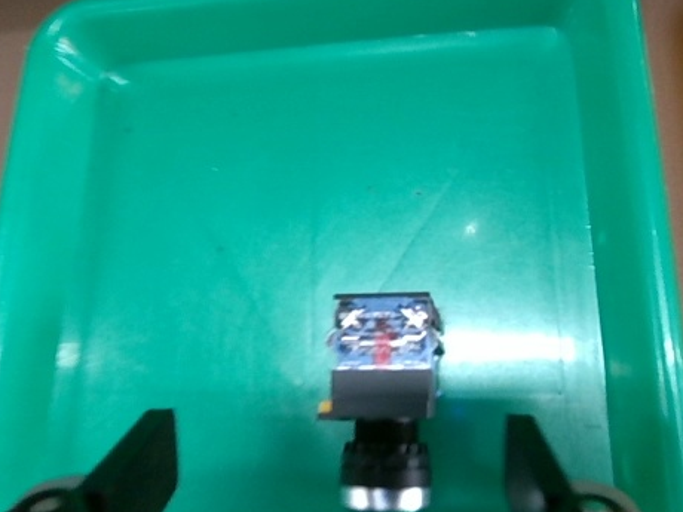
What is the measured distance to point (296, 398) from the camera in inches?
8.66

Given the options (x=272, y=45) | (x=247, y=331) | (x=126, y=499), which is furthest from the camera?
(x=272, y=45)

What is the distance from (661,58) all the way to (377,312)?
15.3cm

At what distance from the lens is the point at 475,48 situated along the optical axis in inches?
9.21

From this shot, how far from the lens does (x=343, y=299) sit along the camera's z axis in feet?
0.641

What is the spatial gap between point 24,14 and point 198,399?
0.215 m

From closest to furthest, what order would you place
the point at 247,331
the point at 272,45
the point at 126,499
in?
the point at 126,499, the point at 247,331, the point at 272,45

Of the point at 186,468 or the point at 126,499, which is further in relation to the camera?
the point at 186,468

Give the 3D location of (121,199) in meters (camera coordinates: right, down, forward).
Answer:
(-0.095, -0.025, 0.255)

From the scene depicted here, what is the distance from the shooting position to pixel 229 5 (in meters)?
0.237

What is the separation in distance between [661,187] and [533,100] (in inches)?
2.51

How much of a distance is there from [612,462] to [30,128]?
25.5cm

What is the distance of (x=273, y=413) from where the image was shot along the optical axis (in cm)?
22.1

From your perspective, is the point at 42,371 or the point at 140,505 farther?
the point at 42,371

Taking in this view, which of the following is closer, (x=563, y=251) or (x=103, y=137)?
(x=563, y=251)

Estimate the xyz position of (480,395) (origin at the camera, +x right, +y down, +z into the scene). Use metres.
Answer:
(0.050, 0.050, 0.205)

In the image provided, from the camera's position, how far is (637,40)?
194mm

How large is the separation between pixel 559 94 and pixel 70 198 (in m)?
0.209

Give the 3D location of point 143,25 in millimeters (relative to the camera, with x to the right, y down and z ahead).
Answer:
(-86, -101, 251)

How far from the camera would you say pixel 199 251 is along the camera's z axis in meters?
0.241

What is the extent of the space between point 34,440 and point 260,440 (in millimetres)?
89

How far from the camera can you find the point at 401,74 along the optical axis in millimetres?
239

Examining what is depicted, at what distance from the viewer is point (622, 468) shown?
0.612 ft
